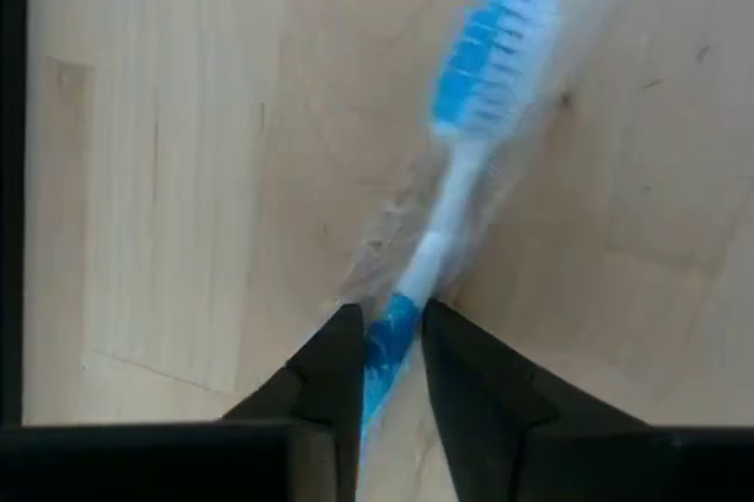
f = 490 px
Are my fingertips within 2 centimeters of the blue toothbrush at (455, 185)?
Nope.
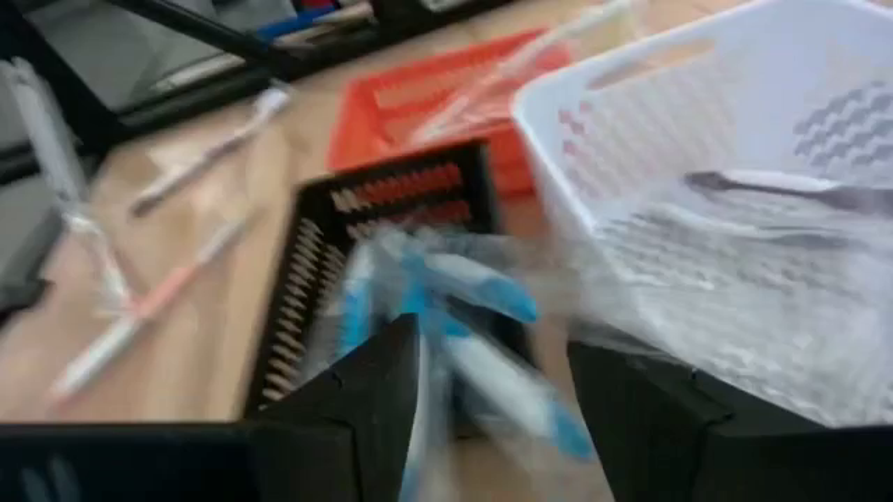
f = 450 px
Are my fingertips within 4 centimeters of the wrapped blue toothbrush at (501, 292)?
Nope.
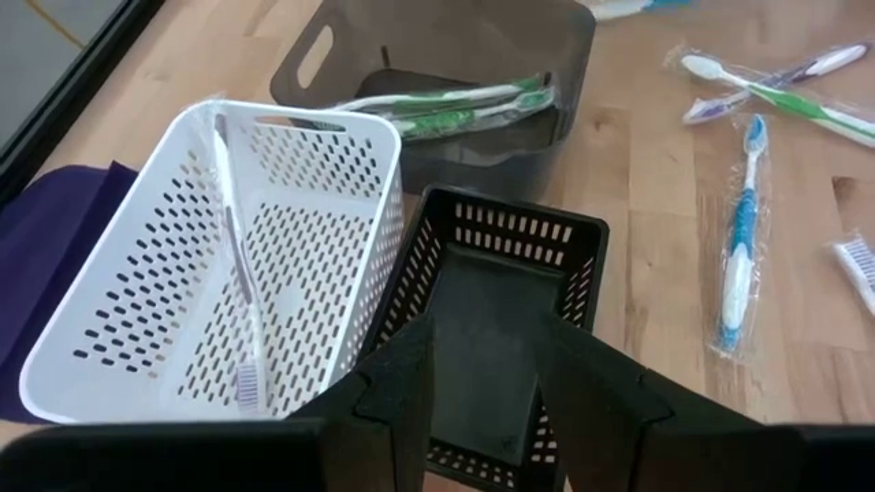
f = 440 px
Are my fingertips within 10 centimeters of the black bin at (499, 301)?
Nope.
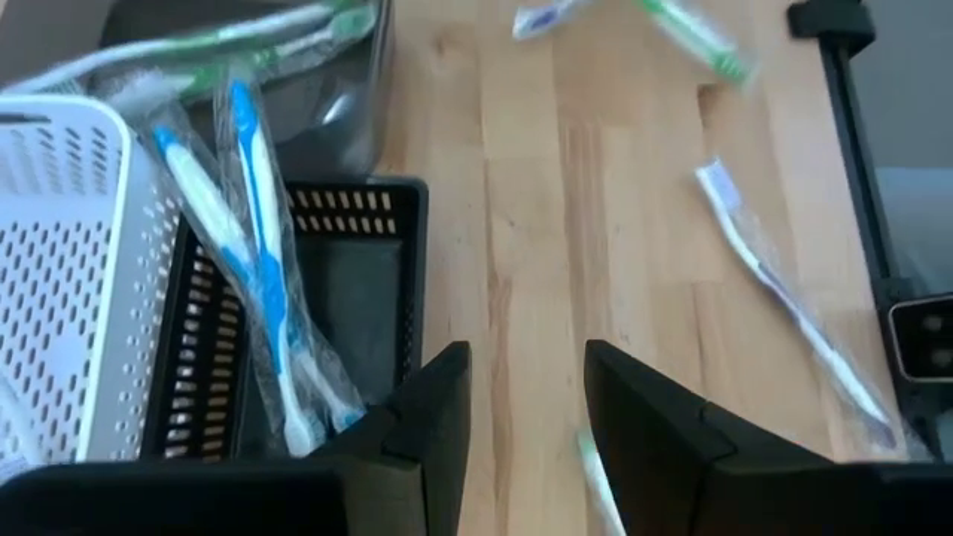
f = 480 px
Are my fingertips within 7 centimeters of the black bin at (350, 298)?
Nope.
